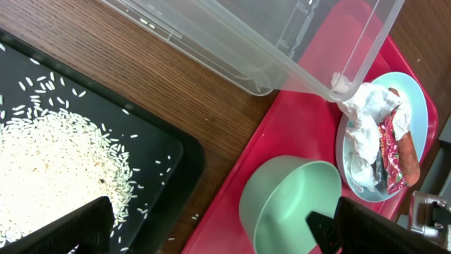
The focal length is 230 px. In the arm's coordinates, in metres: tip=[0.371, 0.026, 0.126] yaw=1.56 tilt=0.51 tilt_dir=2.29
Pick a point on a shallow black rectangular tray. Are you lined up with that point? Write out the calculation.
Shallow black rectangular tray: pixel (162, 141)
Spot straight below the gripper: (170, 145)
Gap right in the image ≈ -0.007 m
Gap up in the image ≈ 0.005 m
Image right, in the arm's axes = (cos(yaw), sin(yaw)) = (cos(1.56), sin(1.56)) = (0.011, 1.000)
Image up, in the arm's axes = (-sin(yaw), cos(yaw)) = (-1.000, 0.011)
Move = gap right × image right + gap up × image up = -0.007 × (0.011, 1.000) + 0.005 × (-1.000, 0.011) = (-0.005, -0.007) m
Goal = tip + move = (0.371, 0.026) + (-0.005, -0.007) = (0.366, 0.019) m
Length of the move = √((-0.005)² + (-0.007)²) = 0.009 m
Lined up (within 0.02 m)? 0.009 < 0.02, so yes
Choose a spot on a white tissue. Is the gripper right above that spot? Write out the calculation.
White tissue: pixel (373, 101)
Spot straight below the gripper: (170, 145)
Gap right in the image ≈ 0.235 m
Gap up in the image ≈ 0.045 m
Image right, in the arm's axes = (cos(yaw), sin(yaw)) = (cos(1.56), sin(1.56)) = (0.011, 1.000)
Image up, in the arm's axes = (-sin(yaw), cos(yaw)) = (-1.000, 0.011)
Move = gap right × image right + gap up × image up = 0.235 × (0.011, 1.000) + 0.045 × (-1.000, 0.011) = (-0.042, 0.235) m
Goal = tip + move = (0.371, 0.026) + (-0.042, 0.235) = (0.329, 0.261) m
Length of the move = √((-0.042)² + 0.235²) = 0.239 m
Lined up (within 0.02 m)? 0.239 ≥ 0.02, so no
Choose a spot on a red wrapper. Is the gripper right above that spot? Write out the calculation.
Red wrapper: pixel (397, 183)
Spot straight below the gripper: (170, 145)
Gap right in the image ≈ 0.314 m
Gap up in the image ≈ -0.071 m
Image right, in the arm's axes = (cos(yaw), sin(yaw)) = (cos(1.56), sin(1.56)) = (0.011, 1.000)
Image up, in the arm's axes = (-sin(yaw), cos(yaw)) = (-1.000, 0.011)
Move = gap right × image right + gap up × image up = 0.314 × (0.011, 1.000) + (-0.071) × (-1.000, 0.011) = (0.074, 0.313) m
Goal = tip + move = (0.371, 0.026) + (0.074, 0.313) = (0.445, 0.339) m
Length of the move = √(0.074² + 0.313²) = 0.322 m
Lined up (within 0.02 m)? 0.322 ≥ 0.02, so no
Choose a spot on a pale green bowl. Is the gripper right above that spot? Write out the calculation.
Pale green bowl: pixel (293, 185)
Spot straight below the gripper: (170, 145)
Gap right in the image ≈ 0.143 m
Gap up in the image ≈ -0.056 m
Image right, in the arm's axes = (cos(yaw), sin(yaw)) = (cos(1.56), sin(1.56)) = (0.011, 1.000)
Image up, in the arm's axes = (-sin(yaw), cos(yaw)) = (-1.000, 0.011)
Move = gap right × image right + gap up × image up = 0.143 × (0.011, 1.000) + (-0.056) × (-1.000, 0.011) = (0.058, 0.142) m
Goal = tip + move = (0.371, 0.026) + (0.058, 0.142) = (0.429, 0.168) m
Length of the move = √(0.058² + 0.142²) = 0.153 m
Lined up (within 0.02 m)? 0.153 ≥ 0.02, so no
